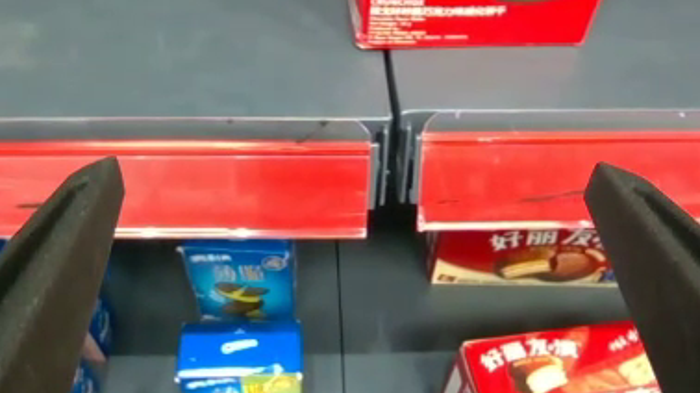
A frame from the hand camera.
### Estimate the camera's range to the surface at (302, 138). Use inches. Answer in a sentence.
The surface at (302, 138) appears at a camera distance of 9.3 in.

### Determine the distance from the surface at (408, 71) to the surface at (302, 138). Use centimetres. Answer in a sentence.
A straight line from the surface at (408, 71) to the surface at (302, 138) would be 5.4 cm long.

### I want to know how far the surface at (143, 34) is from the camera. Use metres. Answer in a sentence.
In camera coordinates, the surface at (143, 34) has a depth of 0.268 m.

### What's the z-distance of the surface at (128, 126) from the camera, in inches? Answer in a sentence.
The surface at (128, 126) lies at roughly 9.2 in from the camera.

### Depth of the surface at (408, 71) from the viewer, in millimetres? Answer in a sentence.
The surface at (408, 71) is at a depth of 252 mm.

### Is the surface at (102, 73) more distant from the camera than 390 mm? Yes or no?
no

